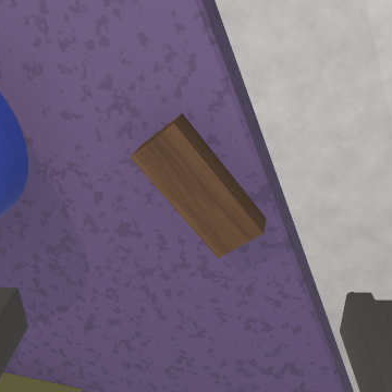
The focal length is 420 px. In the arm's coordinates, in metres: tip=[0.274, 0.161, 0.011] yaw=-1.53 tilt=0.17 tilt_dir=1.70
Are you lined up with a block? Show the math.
Block: at (200, 187)
Going straight down, the gripper lands at: (221, 199)
Error right in the picture ≈ -0.010 m
Error up in the picture ≈ 0.004 m
Picture right, in the arm's axes = (cos(yaw), sin(yaw)) = (cos(-1.53), sin(-1.53)) = (0.041, -0.999)
Picture up, in the arm's axes = (-sin(yaw), cos(yaw)) = (0.999, 0.041)
Move = error right * picture right + error up * picture up = -0.010 * (0.041, -0.999) + 0.004 * (0.999, 0.041) = (0.004, 0.010) m
New position = tip + move = (0.274, 0.161) + (0.004, 0.010) = (0.278, 0.171) m
Distance to move = sqrt(0.004^2 + 0.010^2) = 0.011 m
Lined up (within 0.02 m)? 0.011 < 0.02, so yes
